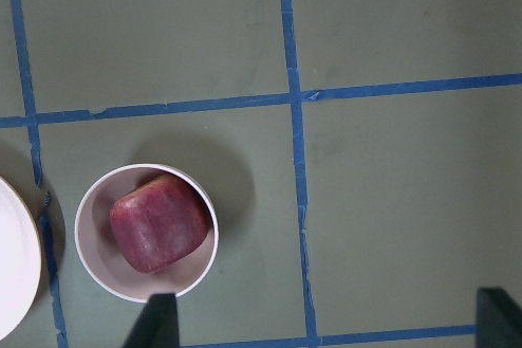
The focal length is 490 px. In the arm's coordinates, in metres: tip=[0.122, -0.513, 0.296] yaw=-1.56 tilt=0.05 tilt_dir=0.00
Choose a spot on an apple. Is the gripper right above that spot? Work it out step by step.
Apple: pixel (160, 223)
Spot straight below the gripper: (303, 171)
Gap right in the picture: about -0.117 m
Gap up in the picture: about -0.031 m
Picture right, in the arm's axes = (cos(yaw), sin(yaw)) = (cos(-1.56), sin(-1.56)) = (0.011, -1.000)
Picture up, in the arm's axes = (-sin(yaw), cos(yaw)) = (1.000, 0.011)
Move = gap right * picture right + gap up * picture up = -0.117 * (0.011, -1.000) + (-0.031) * (1.000, 0.011) = (-0.032, 0.117) m
New position = tip + move = (0.122, -0.513) + (-0.032, 0.117) = (0.090, -0.396) m
Distance to move = sqrt((-0.032)^2 + 0.117^2) = 0.121 m
Lined up (within 0.02 m)? 0.121 >= 0.02, so no
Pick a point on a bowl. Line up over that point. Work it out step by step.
Bowl: pixel (103, 260)
Spot straight below the gripper: (303, 171)
Gap right in the picture: about -0.174 m
Gap up in the picture: about -0.068 m
Picture right, in the arm's axes = (cos(yaw), sin(yaw)) = (cos(-1.56), sin(-1.56)) = (0.011, -1.000)
Picture up, in the arm's axes = (-sin(yaw), cos(yaw)) = (1.000, 0.011)
Move = gap right * picture right + gap up * picture up = -0.174 * (0.011, -1.000) + (-0.068) * (1.000, 0.011) = (-0.070, 0.173) m
New position = tip + move = (0.122, -0.513) + (-0.070, 0.173) = (0.052, -0.340) m
Distance to move = sqrt((-0.070)^2 + 0.173^2) = 0.187 m
Already lined up (within 0.02 m)? 0.187 >= 0.02, so no
